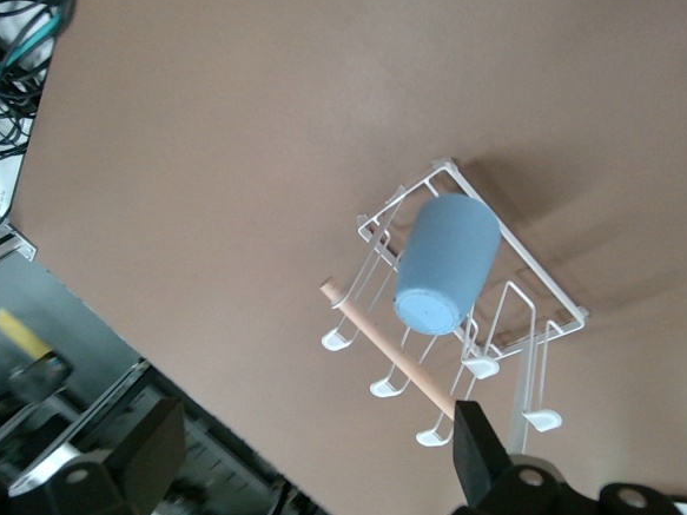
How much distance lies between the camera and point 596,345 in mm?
491

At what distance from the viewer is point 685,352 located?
0.456m

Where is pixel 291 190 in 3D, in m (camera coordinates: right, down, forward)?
(-0.061, -0.079, 0.534)

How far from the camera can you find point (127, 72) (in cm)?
53.1

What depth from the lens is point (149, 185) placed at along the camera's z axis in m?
0.627

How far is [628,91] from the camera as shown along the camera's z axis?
0.350 meters

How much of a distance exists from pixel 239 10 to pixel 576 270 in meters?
0.416

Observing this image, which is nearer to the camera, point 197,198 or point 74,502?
point 74,502

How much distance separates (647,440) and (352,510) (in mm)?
624

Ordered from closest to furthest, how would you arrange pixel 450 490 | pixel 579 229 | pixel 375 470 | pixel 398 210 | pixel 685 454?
pixel 579 229 < pixel 398 210 < pixel 685 454 < pixel 450 490 < pixel 375 470

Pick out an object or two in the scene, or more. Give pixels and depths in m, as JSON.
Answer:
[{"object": "pale wooden rod", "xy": [391, 354], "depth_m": 0.362}, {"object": "cup", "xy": [444, 265], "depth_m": 0.341}]

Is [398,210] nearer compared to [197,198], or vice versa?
[398,210]

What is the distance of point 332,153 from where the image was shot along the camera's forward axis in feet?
1.592

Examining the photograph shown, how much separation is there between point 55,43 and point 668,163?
26.22 inches

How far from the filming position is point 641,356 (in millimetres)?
477

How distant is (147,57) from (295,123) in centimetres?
18.9

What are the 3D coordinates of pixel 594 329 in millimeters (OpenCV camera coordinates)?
(267, 76, 481)

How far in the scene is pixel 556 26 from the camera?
1.129 feet
